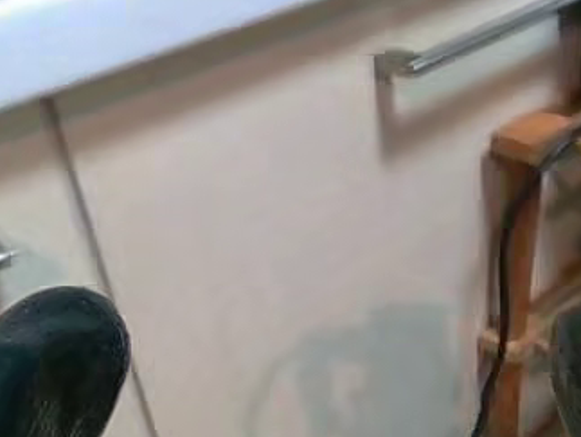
Q: What depth would a depth sensor at the camera report for the spot at (x=146, y=142)? Reply in plain English.
A: 36.7 centimeters or so.
Q: Calculate the distance from the spot at (x=322, y=414) to the spot at (x=223, y=133). Reply in plain English.
A: About 24.8 centimeters, straight-line.
Q: How far into the scene is the spot at (x=509, y=51), counting from the camera? Reply in plain English.
A: Roughly 52.6 centimeters.
Q: Does the spot at (x=223, y=133) or the spot at (x=322, y=414) sit farther from the camera? Reply in plain English.
A: The spot at (x=322, y=414) is the more distant one.
Q: distance camera the spot at (x=283, y=263)
Reply in plain English.
A: Approximately 46.1 centimeters.
Q: What is the distance between the camera and the spot at (x=249, y=89)? Reply in plain English.
A: That's 39.9 centimeters.
Q: What is the distance between the camera and the spot at (x=355, y=8)? Reply in plain English.
A: Somewhere near 43.0 centimeters.
Q: What is the Euclidean distance between the spot at (x=283, y=263) and the spot at (x=355, y=8)? Reply in plain English.
A: Just about 15.8 centimeters.
